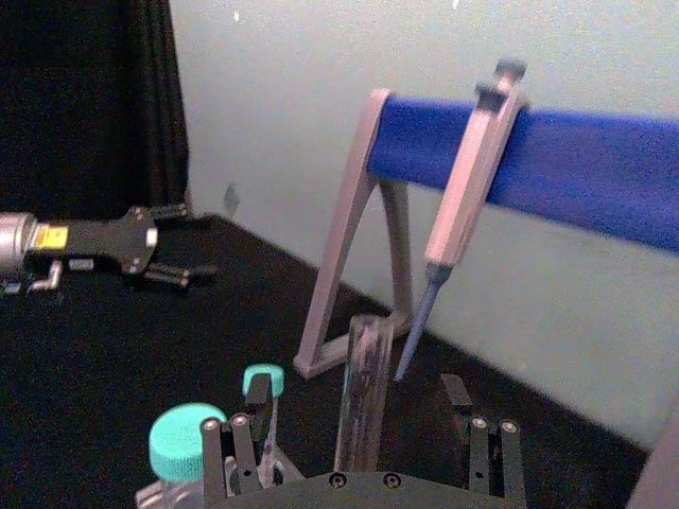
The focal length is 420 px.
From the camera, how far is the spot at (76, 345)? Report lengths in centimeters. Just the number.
45.6

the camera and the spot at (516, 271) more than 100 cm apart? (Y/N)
N

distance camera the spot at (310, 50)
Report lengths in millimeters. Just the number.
589

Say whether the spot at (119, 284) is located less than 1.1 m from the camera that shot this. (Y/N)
Y

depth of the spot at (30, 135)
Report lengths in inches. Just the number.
33.0

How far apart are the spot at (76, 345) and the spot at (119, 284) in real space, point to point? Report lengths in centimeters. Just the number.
14.9

